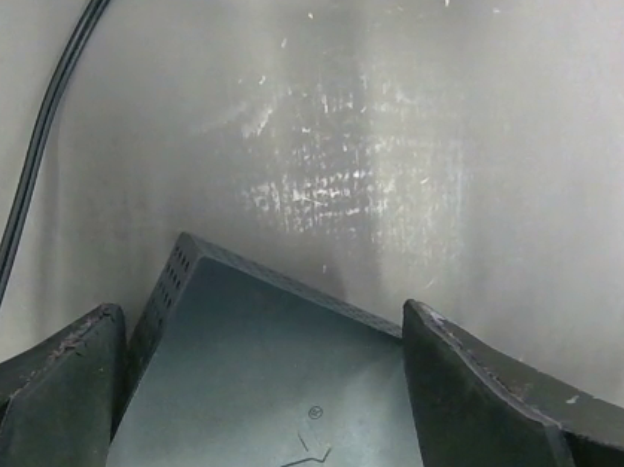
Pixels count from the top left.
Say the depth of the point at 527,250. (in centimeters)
about 19 cm

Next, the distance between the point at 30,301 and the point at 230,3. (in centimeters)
about 9 cm

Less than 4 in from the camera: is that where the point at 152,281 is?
no

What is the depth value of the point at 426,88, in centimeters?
about 17 cm

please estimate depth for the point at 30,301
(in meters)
about 0.14 m

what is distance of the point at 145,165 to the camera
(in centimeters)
about 14 cm

